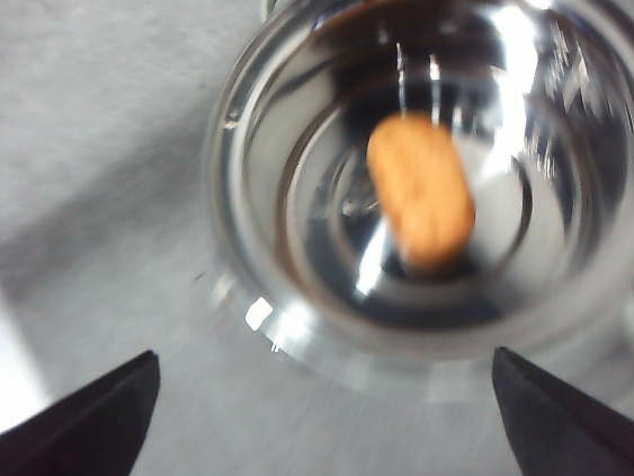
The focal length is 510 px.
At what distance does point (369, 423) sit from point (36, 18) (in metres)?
0.529

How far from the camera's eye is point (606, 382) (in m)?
0.324

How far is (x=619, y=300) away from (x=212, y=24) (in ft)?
1.395

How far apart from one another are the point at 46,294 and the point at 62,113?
17.9cm

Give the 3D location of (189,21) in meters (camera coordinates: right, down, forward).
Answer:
(-0.123, -0.208, 0.498)

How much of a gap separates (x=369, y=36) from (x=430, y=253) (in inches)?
5.44

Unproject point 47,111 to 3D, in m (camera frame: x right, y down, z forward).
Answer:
(-0.261, -0.123, 0.504)

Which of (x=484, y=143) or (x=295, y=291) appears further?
(x=484, y=143)

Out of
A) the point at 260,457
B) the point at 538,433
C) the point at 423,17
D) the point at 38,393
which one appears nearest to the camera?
the point at 538,433

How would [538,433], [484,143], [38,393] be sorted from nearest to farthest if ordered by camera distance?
[538,433] < [484,143] < [38,393]

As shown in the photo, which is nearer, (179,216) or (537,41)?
(537,41)

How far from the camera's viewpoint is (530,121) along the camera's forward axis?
0.980 ft

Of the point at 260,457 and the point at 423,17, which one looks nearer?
the point at 423,17

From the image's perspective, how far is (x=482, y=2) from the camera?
0.926ft

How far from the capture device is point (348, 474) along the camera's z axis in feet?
1.119

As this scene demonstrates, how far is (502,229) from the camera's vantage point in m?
0.323

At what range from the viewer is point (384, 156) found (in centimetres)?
30.1

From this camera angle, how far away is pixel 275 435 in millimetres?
360

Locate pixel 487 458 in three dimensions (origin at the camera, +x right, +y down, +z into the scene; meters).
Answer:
(0.109, 0.141, 0.325)

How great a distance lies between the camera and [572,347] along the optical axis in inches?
8.69

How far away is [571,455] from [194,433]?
33.1 cm

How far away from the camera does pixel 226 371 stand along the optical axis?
1.254ft

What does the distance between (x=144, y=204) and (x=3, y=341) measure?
0.534ft
